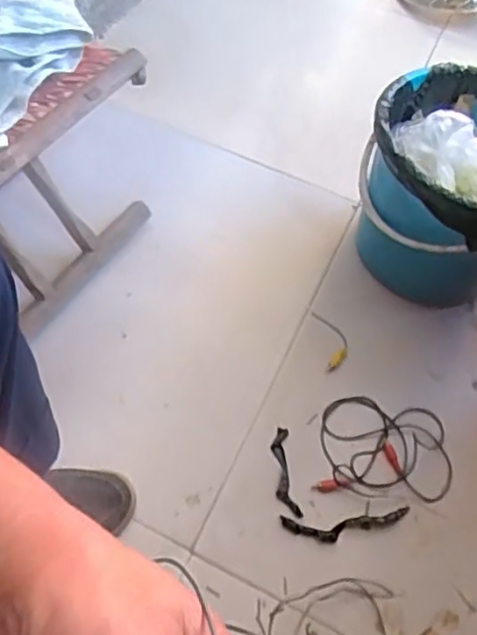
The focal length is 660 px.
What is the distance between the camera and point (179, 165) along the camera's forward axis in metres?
1.064

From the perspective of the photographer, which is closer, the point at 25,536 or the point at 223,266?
the point at 25,536

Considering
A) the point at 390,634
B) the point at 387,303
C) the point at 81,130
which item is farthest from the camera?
the point at 81,130

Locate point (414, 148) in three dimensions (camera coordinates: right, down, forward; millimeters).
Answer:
(226, -218, 836)

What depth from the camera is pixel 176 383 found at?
879 mm

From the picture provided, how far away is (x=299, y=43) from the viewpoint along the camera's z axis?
1477 millimetres

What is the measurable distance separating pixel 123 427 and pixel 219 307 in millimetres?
219

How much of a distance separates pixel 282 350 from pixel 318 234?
0.198 m

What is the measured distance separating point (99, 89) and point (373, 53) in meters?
0.884

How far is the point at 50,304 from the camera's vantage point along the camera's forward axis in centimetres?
89.2

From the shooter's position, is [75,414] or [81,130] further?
[81,130]

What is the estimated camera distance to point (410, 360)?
912 millimetres

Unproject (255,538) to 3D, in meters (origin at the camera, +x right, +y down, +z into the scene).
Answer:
(0.018, 0.243, 0.778)

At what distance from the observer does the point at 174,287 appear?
954mm

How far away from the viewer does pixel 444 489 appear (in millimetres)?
829

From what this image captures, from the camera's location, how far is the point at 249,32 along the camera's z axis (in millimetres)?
1458

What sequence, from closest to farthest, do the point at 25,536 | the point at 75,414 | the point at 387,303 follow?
the point at 25,536 → the point at 75,414 → the point at 387,303

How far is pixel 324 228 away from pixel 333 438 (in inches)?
12.78

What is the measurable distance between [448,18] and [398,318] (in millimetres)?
718

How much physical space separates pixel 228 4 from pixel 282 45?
157 mm

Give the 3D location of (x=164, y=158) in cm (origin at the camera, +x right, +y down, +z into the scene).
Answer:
(-12.2, -26.5, 106.6)

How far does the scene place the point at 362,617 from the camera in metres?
0.761

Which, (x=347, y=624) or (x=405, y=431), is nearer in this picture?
(x=347, y=624)
